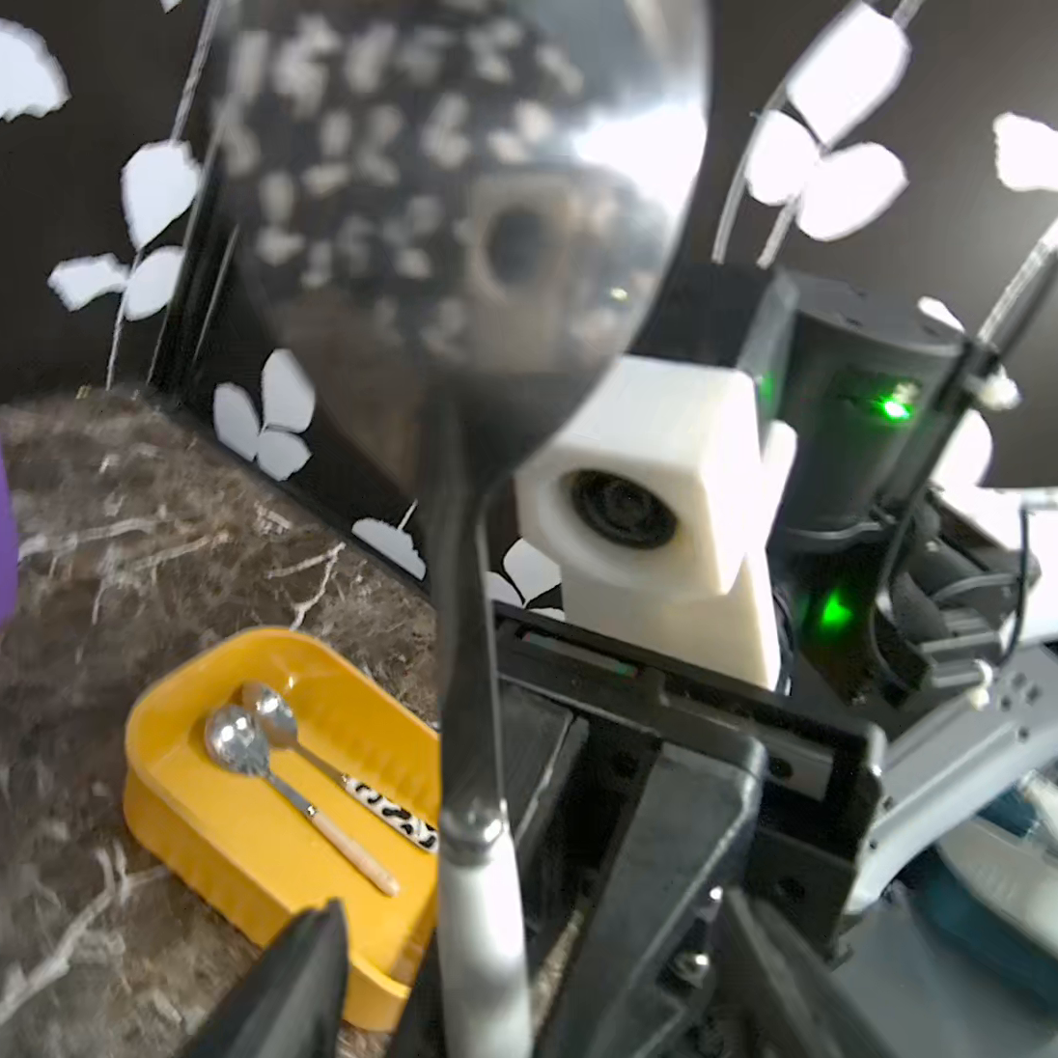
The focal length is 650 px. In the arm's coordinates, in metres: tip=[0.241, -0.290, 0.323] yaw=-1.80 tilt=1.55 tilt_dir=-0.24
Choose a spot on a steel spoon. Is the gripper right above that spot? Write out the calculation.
Steel spoon: at (232, 734)
Going straight down, the gripper lands: below the image
Error right in the image ≈ -0.074 m
Error up in the image ≈ 0.281 m
Image right, in the arm's axes = (cos(yaw), sin(yaw)) = (cos(-1.80), sin(-1.80)) = (-0.227, -0.974)
Image up, in the arm's axes = (-sin(yaw), cos(yaw)) = (0.974, -0.227)
Move = error right * image right + error up * image up = -0.074 * (-0.227, -0.974) + 0.281 * (0.974, -0.227) = (0.290, 0.008) m
Goal = tip + move = (0.241, -0.290) + (0.290, 0.008) = (0.531, -0.282) m
Length of the move = sqrt(0.290^2 + 0.008^2) = 0.290 m
Lined up (within 0.02 m)? 0.290 >= 0.02, so no
